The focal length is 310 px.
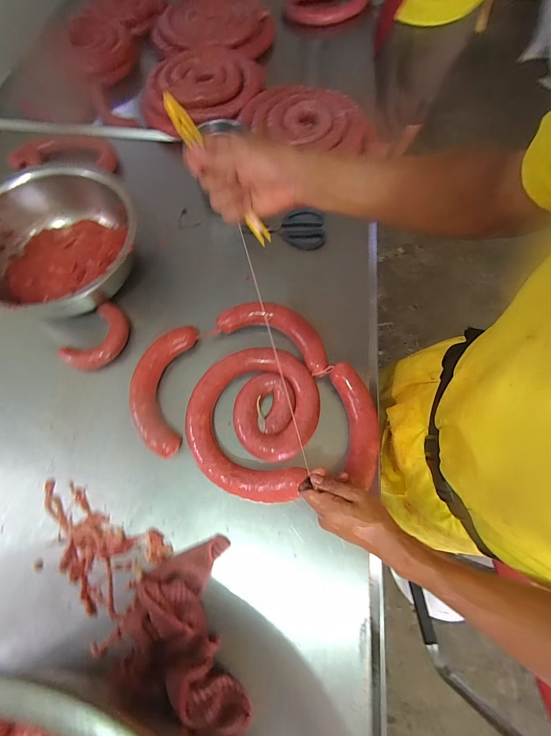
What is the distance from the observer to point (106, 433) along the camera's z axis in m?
0.54

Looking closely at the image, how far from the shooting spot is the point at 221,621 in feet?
1.49

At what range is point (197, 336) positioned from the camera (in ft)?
1.91

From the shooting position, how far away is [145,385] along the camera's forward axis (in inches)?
20.61

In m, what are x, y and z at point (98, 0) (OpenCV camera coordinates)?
(-0.525, -1.087, 0.865)

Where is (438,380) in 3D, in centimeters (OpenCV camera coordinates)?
(23.2, 1.7, 46.2)

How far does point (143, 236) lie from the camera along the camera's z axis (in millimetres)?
674

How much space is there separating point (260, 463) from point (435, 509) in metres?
0.26

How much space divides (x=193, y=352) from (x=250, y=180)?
32.6cm

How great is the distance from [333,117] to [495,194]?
59.9cm

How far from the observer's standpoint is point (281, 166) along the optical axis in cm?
32.9

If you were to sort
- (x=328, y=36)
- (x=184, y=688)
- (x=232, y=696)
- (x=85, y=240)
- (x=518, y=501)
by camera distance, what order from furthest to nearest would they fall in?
(x=328, y=36) > (x=85, y=240) > (x=232, y=696) > (x=184, y=688) > (x=518, y=501)

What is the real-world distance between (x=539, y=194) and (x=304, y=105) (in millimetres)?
703

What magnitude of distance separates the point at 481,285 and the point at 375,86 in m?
1.03

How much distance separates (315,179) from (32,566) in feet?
2.23

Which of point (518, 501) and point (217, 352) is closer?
point (518, 501)

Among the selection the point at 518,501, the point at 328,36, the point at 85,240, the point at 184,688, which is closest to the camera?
the point at 518,501

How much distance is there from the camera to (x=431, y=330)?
1515 mm

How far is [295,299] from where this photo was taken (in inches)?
28.92

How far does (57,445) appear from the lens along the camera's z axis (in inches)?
20.69

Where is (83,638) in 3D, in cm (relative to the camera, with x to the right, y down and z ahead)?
(-28.0, 39.2, 44.1)

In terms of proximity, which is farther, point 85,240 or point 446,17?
point 446,17

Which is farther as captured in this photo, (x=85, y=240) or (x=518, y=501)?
(x=85, y=240)
